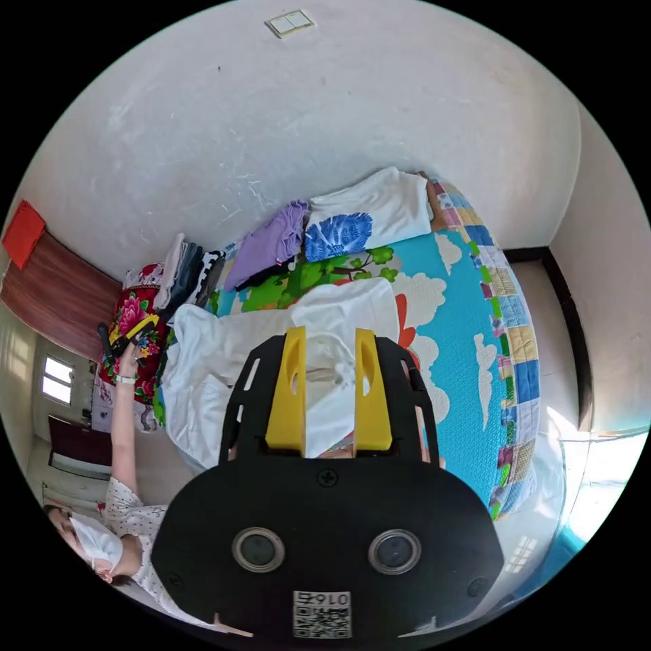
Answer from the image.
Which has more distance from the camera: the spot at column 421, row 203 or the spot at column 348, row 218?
the spot at column 348, row 218
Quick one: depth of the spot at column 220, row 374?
52.7 centimeters
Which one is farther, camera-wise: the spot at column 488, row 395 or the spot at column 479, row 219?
the spot at column 479, row 219
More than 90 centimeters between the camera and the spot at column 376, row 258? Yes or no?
no
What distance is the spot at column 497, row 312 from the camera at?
30.0 centimeters
